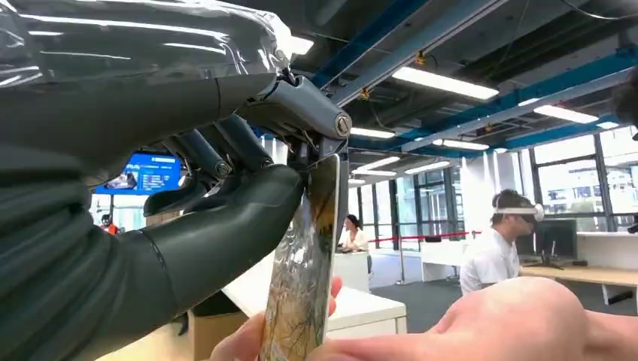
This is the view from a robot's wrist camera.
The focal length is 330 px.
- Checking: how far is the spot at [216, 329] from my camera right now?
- around 0.865 meters
